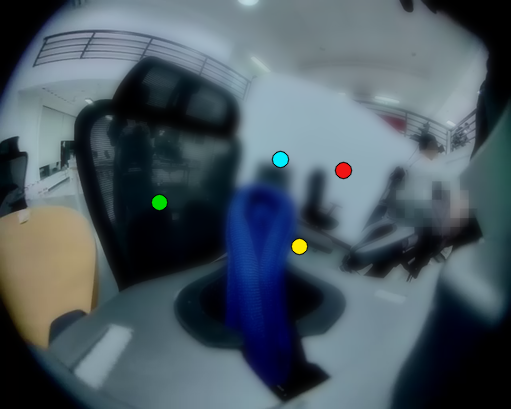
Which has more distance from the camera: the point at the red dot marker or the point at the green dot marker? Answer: point at the red dot marker
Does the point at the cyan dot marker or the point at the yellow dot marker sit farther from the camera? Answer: point at the cyan dot marker
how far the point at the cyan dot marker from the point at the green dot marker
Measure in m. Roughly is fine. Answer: 2.01
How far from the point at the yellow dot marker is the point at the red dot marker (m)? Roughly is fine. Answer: 1.44
